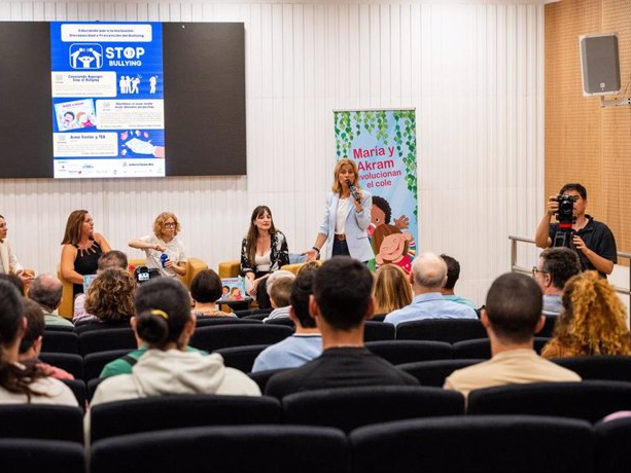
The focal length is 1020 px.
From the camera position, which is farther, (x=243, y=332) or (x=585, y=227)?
(x=585, y=227)

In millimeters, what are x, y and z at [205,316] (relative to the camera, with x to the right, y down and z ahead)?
(-667, 483, 6183)

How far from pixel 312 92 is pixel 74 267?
3344 mm

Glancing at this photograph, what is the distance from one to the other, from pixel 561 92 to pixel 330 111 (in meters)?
2.58

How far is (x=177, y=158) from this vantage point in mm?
10844

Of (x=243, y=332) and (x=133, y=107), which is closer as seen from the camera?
(x=243, y=332)

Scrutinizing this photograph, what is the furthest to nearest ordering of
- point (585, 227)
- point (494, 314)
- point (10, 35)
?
point (10, 35), point (585, 227), point (494, 314)

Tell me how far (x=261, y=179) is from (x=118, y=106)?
1701mm

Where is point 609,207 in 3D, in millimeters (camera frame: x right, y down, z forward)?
(2959, -295, 10227)

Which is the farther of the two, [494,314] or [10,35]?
[10,35]

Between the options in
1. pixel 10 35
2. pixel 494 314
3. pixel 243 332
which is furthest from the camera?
pixel 10 35

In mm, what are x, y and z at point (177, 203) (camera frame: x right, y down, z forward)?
(-1477, -358, 10946)

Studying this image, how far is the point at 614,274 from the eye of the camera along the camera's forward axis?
33.7ft

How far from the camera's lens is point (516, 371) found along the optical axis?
3.34 meters

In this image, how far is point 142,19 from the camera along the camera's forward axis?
10793mm

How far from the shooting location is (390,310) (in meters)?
6.35

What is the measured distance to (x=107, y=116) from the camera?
34.9 ft

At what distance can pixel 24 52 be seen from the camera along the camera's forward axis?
10.5 meters

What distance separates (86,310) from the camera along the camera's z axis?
5799 millimetres

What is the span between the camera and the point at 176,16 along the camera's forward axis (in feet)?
35.5

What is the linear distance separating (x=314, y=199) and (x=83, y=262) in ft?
9.31

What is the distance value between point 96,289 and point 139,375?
268 centimetres

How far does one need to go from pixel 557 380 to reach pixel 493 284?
41 centimetres
